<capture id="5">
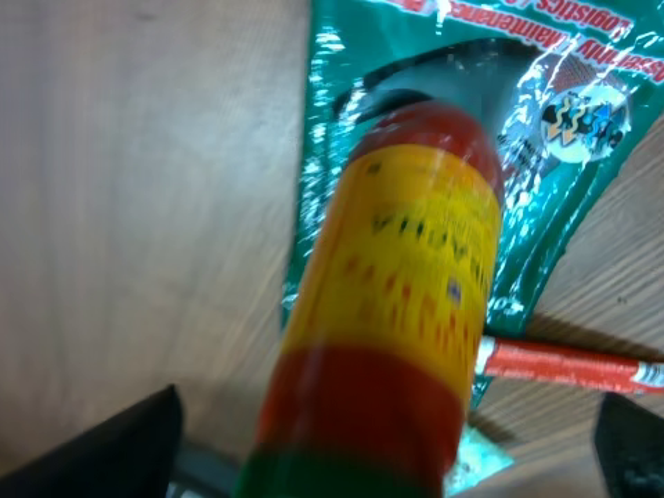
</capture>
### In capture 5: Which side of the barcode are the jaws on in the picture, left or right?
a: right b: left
b

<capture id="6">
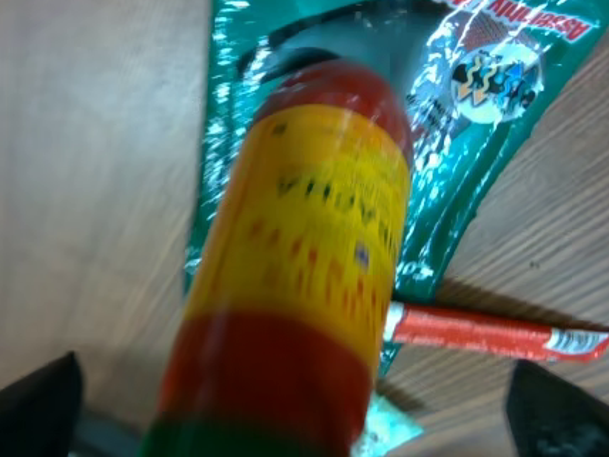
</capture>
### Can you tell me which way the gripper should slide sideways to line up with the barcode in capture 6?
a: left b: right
b

